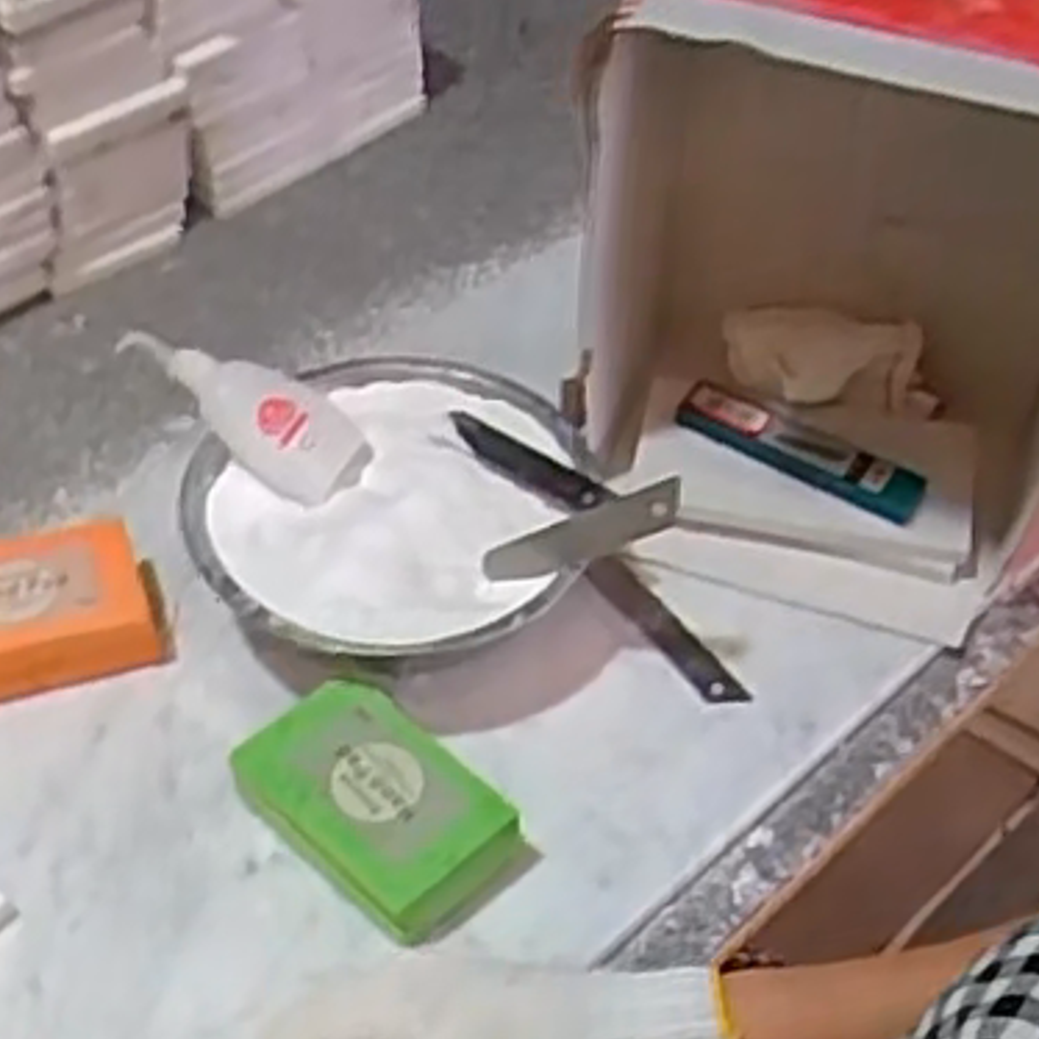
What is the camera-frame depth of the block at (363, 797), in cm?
57.5
